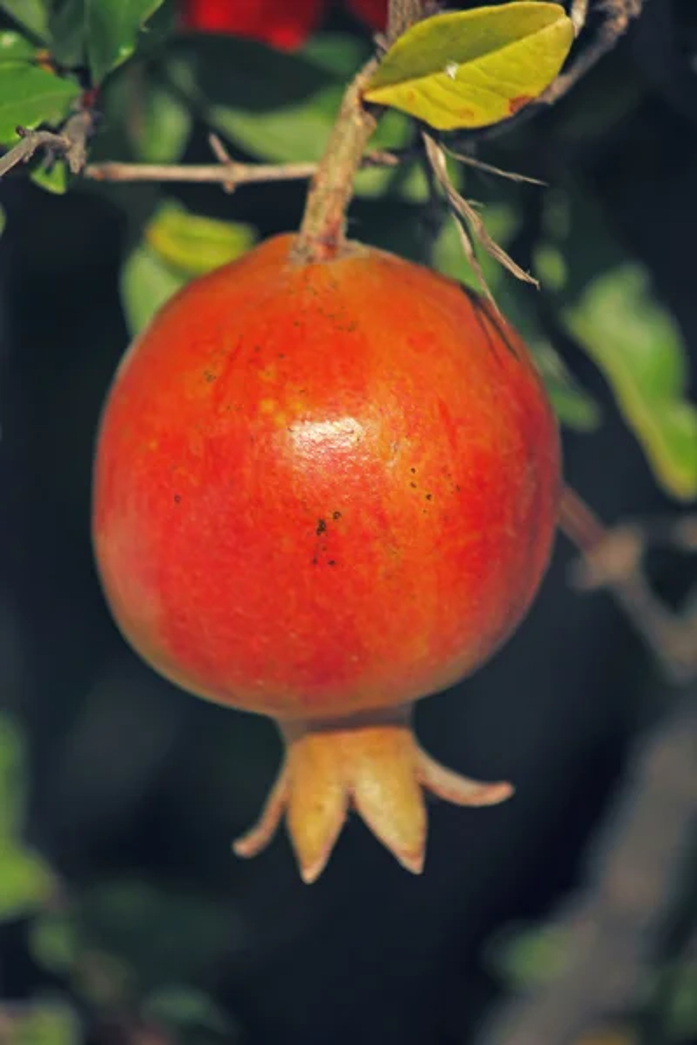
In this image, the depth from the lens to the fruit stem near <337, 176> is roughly 39 centimeters.
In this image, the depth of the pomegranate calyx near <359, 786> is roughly 41 centimeters.
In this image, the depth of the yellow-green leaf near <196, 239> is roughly 47 centimeters.
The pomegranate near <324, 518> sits 37 centimeters from the camera.
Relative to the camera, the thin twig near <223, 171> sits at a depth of 41 centimeters.
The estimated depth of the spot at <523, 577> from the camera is 40 centimeters.
